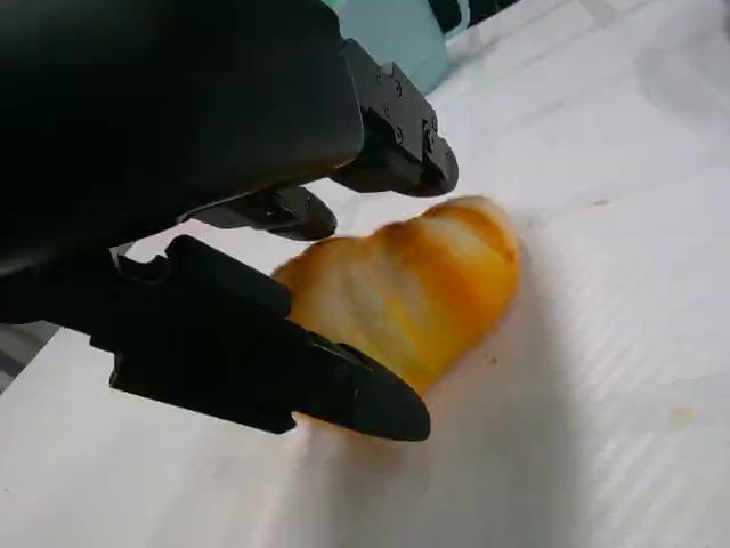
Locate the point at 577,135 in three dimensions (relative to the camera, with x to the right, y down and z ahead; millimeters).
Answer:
(102, -70, 221)

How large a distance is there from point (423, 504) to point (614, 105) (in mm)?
208

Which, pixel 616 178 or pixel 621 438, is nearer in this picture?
pixel 621 438

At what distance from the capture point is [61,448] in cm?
29.8

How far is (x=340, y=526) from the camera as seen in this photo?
138mm

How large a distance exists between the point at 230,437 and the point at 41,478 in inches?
6.77

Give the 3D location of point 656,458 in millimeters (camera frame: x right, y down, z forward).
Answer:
(67, 43, 104)

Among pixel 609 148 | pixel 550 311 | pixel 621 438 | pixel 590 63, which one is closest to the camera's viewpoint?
pixel 621 438

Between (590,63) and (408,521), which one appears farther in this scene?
(590,63)

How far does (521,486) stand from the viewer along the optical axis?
0.116 metres

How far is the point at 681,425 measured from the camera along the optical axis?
106 millimetres

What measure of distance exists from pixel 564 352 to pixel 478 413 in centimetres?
3.3

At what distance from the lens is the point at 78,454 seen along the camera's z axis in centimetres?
27.6

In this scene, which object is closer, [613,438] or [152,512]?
[613,438]

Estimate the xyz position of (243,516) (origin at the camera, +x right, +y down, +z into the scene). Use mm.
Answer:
(-47, 89, 164)

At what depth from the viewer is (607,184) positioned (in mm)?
183

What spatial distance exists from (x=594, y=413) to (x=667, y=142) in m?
0.127

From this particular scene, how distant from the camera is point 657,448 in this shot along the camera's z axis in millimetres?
105

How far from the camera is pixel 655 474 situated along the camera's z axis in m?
0.102

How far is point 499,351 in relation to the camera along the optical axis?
15.3 cm

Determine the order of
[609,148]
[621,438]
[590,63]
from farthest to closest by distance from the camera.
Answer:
[590,63] > [609,148] > [621,438]

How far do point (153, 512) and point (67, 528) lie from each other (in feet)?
0.224

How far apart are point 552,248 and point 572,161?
0.197 ft
